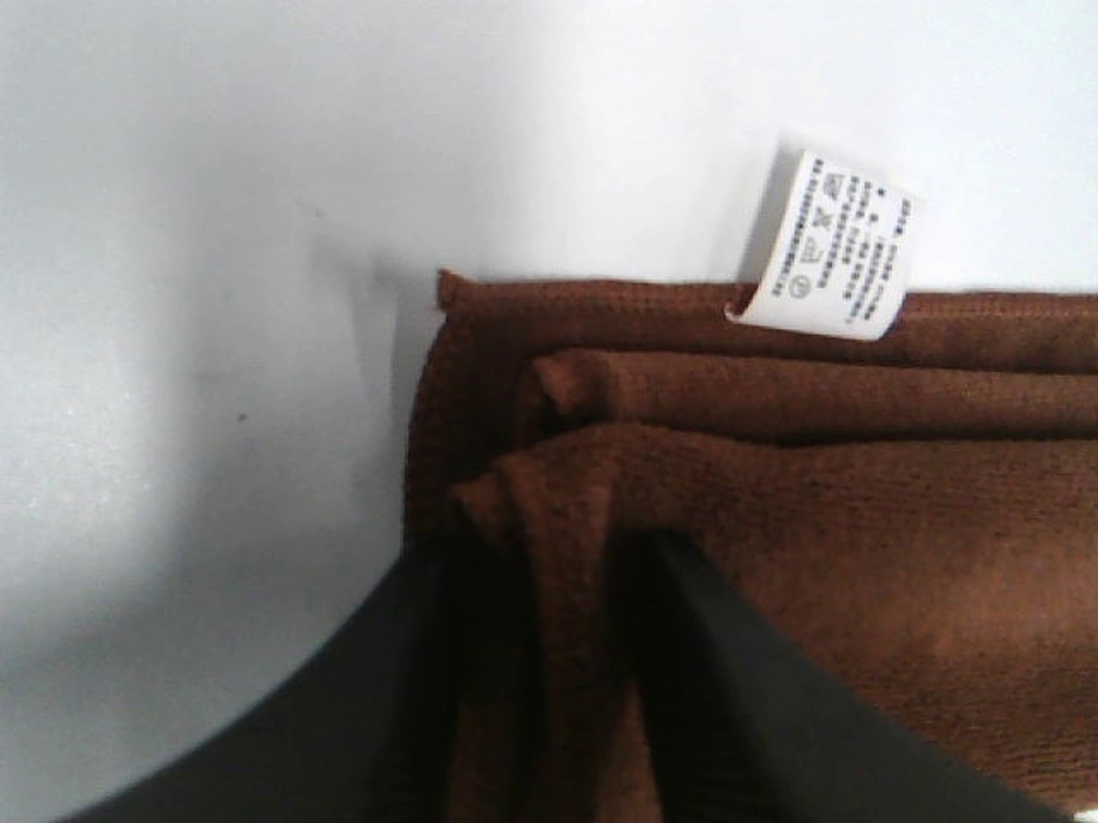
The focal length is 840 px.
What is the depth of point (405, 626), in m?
0.095
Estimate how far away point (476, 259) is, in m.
0.126
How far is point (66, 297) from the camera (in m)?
0.108
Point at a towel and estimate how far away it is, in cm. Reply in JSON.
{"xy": [856, 515], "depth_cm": 12.6}
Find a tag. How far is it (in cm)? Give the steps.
Position in the image: (832, 244)
Edges: (802, 331), (874, 179)
Apparent size = √((874 - 802)² + (331 - 179)²) = 168 px
Physical size ≈ 2.7 cm
Depth = focal length × physical size / apparent size = 840 × 2.7 / 168 = 13.5 cm
